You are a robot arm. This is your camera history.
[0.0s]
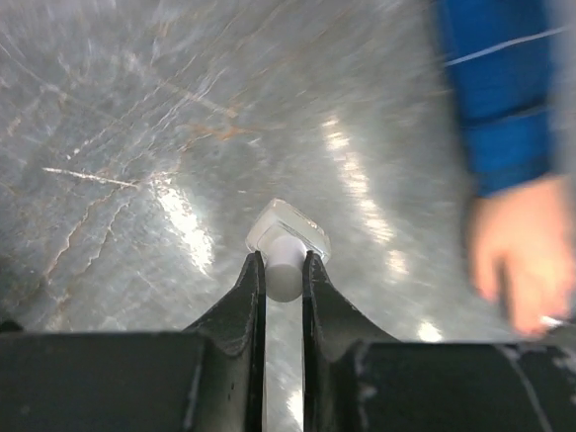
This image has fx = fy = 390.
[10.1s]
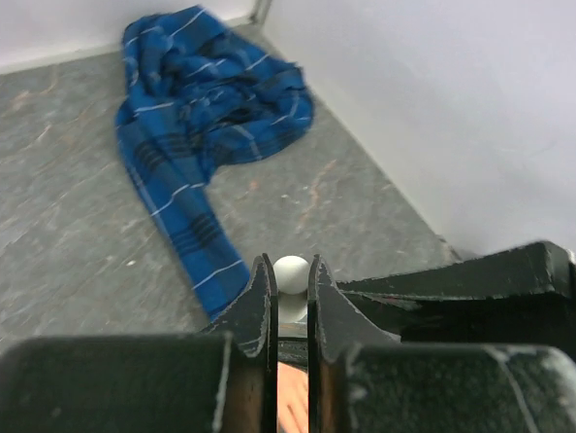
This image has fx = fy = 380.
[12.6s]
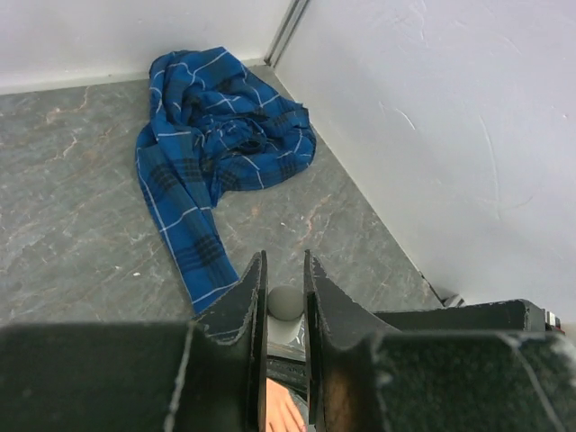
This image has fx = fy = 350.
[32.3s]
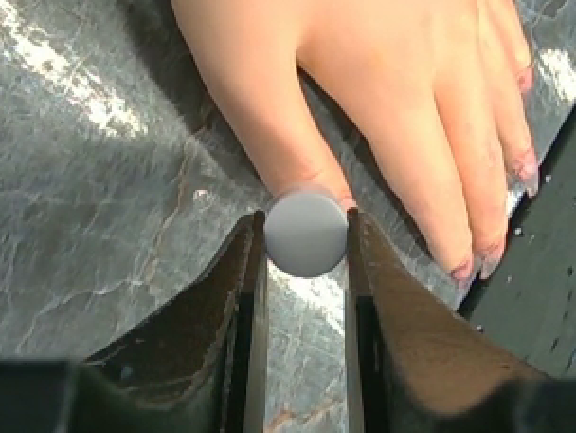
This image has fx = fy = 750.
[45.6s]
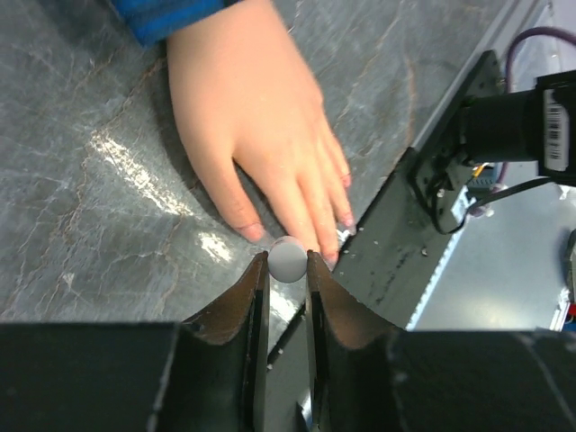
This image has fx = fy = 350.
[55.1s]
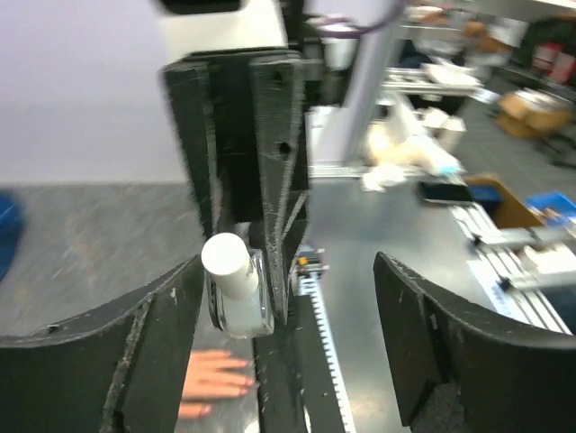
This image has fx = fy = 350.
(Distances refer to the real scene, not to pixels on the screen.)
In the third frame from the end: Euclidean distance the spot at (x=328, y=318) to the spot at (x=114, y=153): 7.9 cm
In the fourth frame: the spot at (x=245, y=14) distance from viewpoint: 14.3 cm
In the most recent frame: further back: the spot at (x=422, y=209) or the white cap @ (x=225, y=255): the spot at (x=422, y=209)
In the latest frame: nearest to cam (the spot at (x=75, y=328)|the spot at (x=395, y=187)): the spot at (x=75, y=328)
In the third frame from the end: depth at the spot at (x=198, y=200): 17.6 cm
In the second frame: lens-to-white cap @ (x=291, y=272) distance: 13.1 cm
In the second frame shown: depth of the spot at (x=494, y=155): 65.3 cm
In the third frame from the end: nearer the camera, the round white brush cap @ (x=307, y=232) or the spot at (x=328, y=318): the round white brush cap @ (x=307, y=232)
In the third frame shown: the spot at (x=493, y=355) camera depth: 3.3 cm
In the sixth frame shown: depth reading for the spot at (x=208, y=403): 49.8 cm
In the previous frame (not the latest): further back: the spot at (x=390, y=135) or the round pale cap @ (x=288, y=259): the spot at (x=390, y=135)
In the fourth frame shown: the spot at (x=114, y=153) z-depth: 16.1 cm
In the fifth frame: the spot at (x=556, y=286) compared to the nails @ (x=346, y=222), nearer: the nails @ (x=346, y=222)
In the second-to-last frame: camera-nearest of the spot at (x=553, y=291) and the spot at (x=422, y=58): the spot at (x=422, y=58)
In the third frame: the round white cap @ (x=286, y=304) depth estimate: 14.3 cm
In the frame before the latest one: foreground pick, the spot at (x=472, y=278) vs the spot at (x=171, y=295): the spot at (x=171, y=295)
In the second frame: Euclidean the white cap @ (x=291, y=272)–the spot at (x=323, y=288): 2.3 cm
